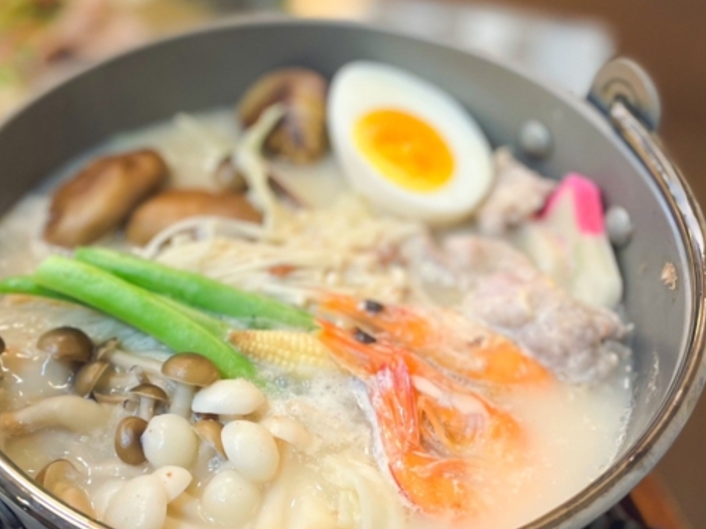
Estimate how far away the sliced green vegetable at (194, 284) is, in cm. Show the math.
Edge pixels: (76, 250), (312, 329)
True size: about 6.0 cm
Apparent size = sqrt((312 - 76)^2 + (329 - 250)^2) = 249 px
Focal length: about 1140 px
Distance = focal length * true size / apparent size = 1140 * 6.0 / 249 = 27.5 cm
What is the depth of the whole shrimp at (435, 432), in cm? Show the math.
Edge pixels: (319, 335), (524, 459)
True size: about 5.5 cm
Apparent size = sqrt((524 - 319)^2 + (459 - 335)^2) = 240 px
Distance = focal length * true size / apparent size = 1140 * 5.5 / 240 = 26.1 cm
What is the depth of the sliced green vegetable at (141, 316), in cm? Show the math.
Edge pixels: (5, 279), (254, 372)
True size: about 6.2 cm
Apparent size = sqrt((254 - 5)^2 + (372 - 279)^2) = 266 px
Distance = focal length * true size / apparent size = 1140 * 6.2 / 266 = 26.6 cm
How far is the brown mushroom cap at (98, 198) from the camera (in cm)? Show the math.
Edge pixels: (45, 240), (158, 153)
True size: about 3.8 cm
Apparent size = sqrt((158 - 45)^2 + (240 - 153)^2) = 143 px
Distance = focal length * true size / apparent size = 1140 * 3.8 / 143 = 30.3 cm
